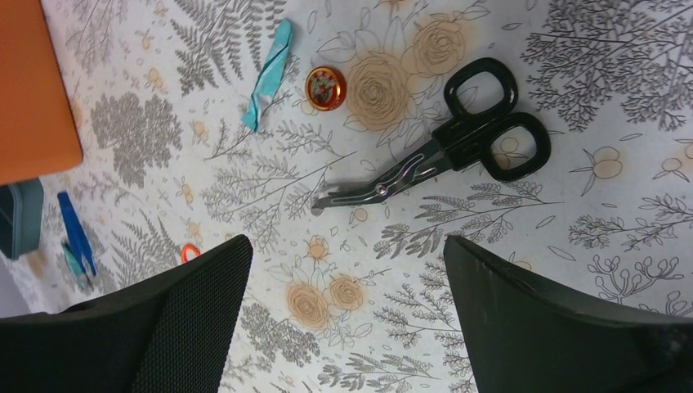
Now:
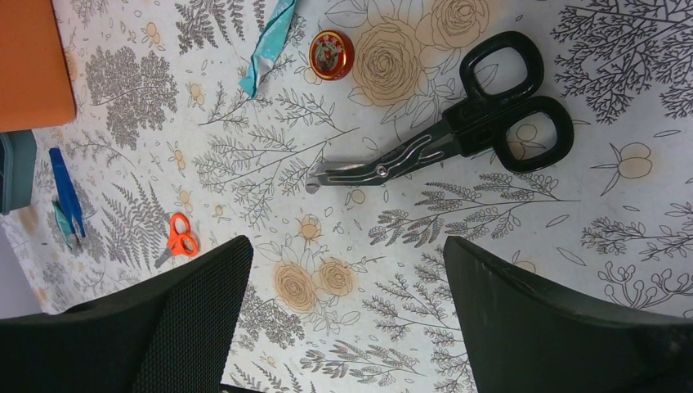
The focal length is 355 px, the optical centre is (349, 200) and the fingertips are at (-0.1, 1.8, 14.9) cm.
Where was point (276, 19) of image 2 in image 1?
[273, 59]
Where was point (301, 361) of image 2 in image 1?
[319, 377]
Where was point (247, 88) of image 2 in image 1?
[249, 122]
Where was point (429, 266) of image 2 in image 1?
[433, 274]
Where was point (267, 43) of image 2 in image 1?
[265, 81]
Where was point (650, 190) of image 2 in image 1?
[623, 187]
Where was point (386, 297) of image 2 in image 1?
[395, 307]
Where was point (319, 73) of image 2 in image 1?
[316, 105]
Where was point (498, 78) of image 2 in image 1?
[479, 98]
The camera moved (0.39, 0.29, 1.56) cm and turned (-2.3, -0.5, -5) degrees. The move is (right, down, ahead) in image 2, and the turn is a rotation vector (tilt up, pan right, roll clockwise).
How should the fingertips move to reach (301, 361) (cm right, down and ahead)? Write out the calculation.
In image 1: (319, 377)
Lens distortion: small
With the camera's turn undone = (319, 377) rotated by (2.3, 0.5, 5) degrees = (308, 356)
Disparity in x = 308 - 301 = 7 px, too small to triangulate
Depth ≈ 29.0 cm
Right of the camera = (x - centre x) × depth / focal length = (301 - 349) × 29.0 / 355 = -3.9 cm
Down from the camera = (y - centre y) × depth / focal length = (361 - 200) × 29.0 / 355 = 13.2 cm
Offset = (right, down, depth) - fingertips = (-3.9, 13.2, 29.0) - (-0.1, 1.8, 14.9) = (-3.8, 11.4, 14.1) cm
Would closing now pinch that exact spot? no
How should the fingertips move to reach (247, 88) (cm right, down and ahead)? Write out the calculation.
In image 1: (249, 122)
Lens distortion: small
With the camera's turn undone = (249, 122) rotated by (2.3, 0.5, 5) degrees = (259, 99)
Disparity in x = 259 - 247 = 12 px
Pixels from centre = 259 - 349 = -90 px
Depth = (focal length × move right - pixels from centre × move ahead) / disparity = (355 × 0.39 - (-90) × 1.56) / 12 = (138.45 - (-140.4)) / 12 = 278.85 / 12 = 23.2 cm
Right of the camera ≈ -6.8 cm
Down from the camera ≈ -7.4 cm
Offset = (right, down, depth) - fingertips = (-6.8, -7.4, 23.2) - (-0.1, 1.8, 14.9) = (-6.7, -9.2, 8.3) cm
Would closing now pinch that exact spot? no
